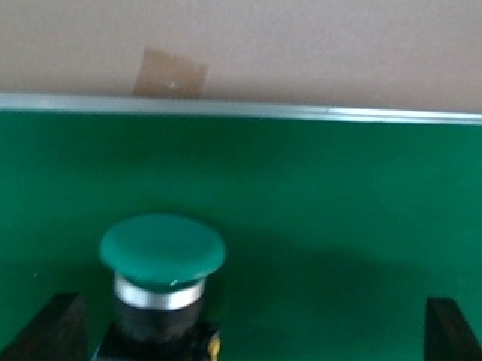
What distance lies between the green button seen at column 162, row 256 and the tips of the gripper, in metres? 0.040 m
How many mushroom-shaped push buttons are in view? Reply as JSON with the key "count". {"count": 1}
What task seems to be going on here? Probably reaching to press a push button
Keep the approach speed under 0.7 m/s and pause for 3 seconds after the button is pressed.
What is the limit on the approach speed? 0.7 m/s
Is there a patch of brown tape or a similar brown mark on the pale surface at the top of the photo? Yes, there is.
